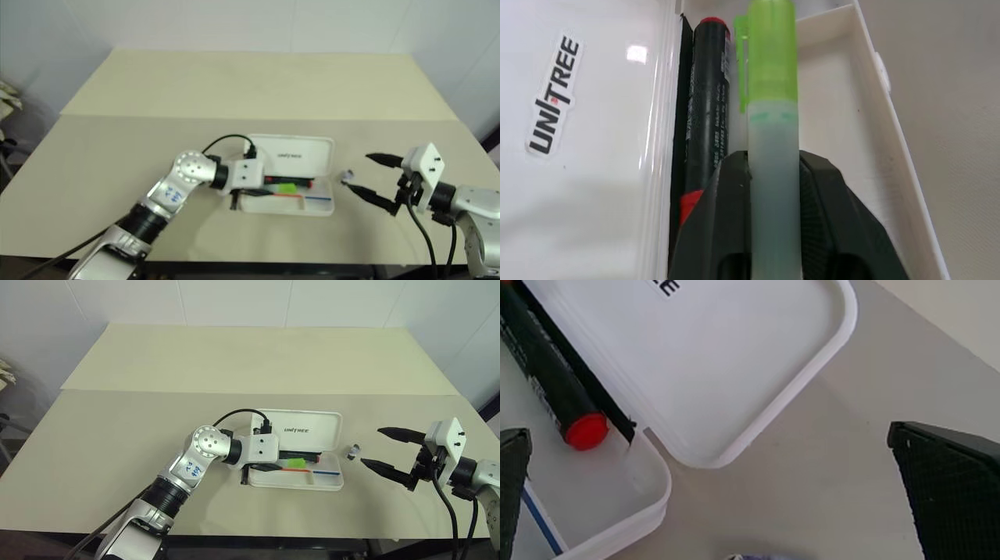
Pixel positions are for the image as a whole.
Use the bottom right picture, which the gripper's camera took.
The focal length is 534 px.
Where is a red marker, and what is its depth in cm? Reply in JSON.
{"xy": [531, 344], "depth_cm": 21.0}
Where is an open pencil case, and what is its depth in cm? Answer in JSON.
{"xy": [690, 344], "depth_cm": 19.3}
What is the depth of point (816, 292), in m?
0.170
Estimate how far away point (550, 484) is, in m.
0.193
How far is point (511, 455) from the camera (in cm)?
9.4
